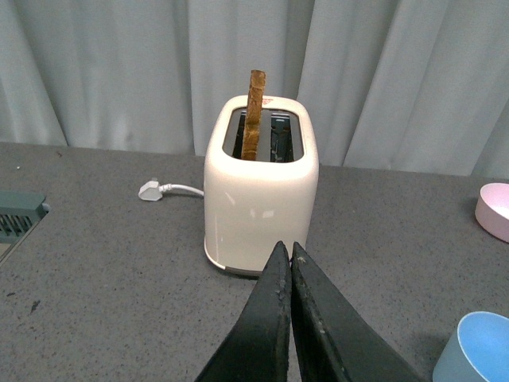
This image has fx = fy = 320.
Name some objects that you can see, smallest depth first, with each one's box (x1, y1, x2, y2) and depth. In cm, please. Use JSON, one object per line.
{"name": "light blue cup", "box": [433, 312, 509, 382], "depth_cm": 30.2}
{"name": "white toaster", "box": [204, 96, 319, 275], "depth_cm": 33.5}
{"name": "green dish rack", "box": [0, 190, 46, 244], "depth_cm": 49.5}
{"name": "white power plug", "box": [138, 178, 204, 201], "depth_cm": 51.0}

